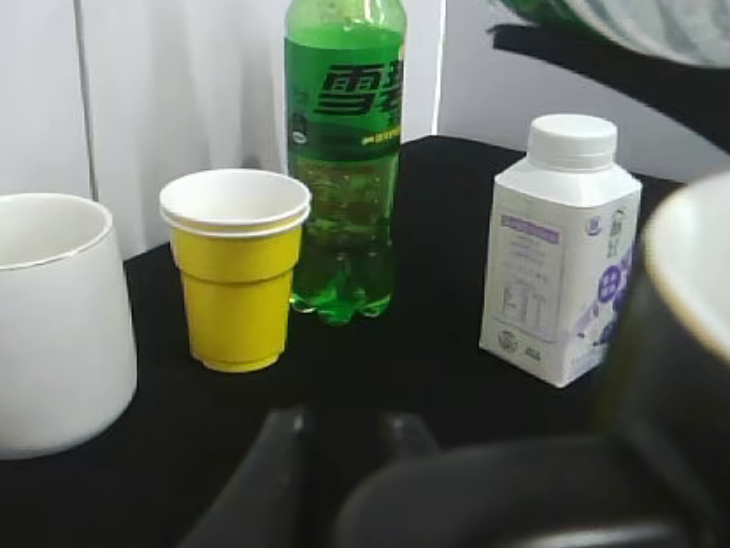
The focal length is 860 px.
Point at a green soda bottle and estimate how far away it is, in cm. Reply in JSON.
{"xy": [344, 48], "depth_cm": 41.7}
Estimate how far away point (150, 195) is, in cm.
54.9
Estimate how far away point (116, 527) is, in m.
0.320
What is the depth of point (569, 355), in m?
0.408
